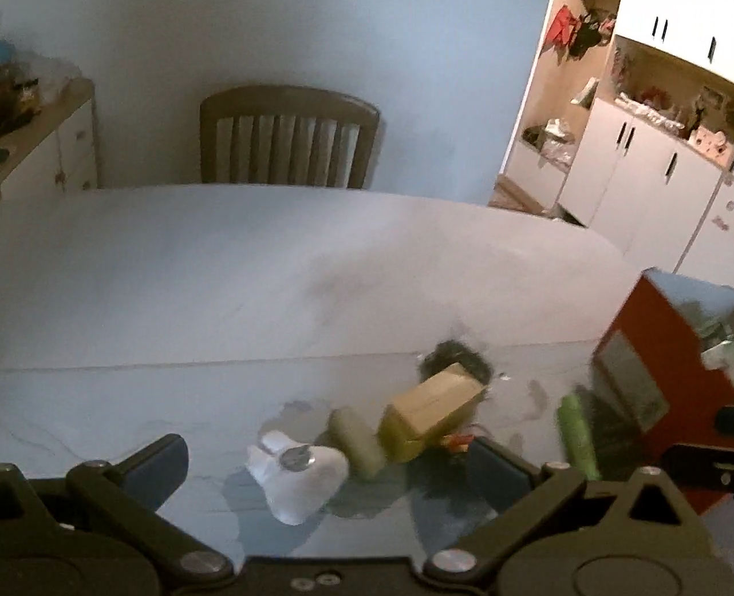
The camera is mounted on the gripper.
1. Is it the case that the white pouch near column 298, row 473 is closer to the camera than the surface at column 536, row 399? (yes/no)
Yes.
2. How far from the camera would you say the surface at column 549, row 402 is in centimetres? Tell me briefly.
Maybe 33.2 centimeters.
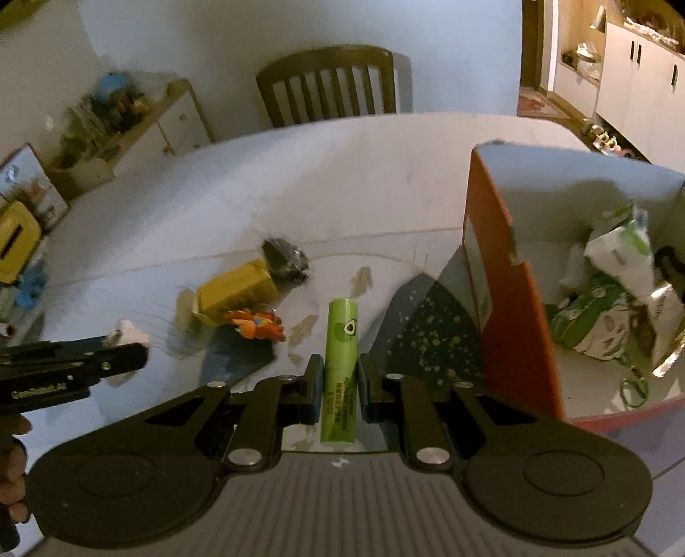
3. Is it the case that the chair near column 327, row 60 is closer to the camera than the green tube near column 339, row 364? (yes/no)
No.
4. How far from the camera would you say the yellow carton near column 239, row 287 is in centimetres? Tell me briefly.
Maybe 27.4 centimeters.
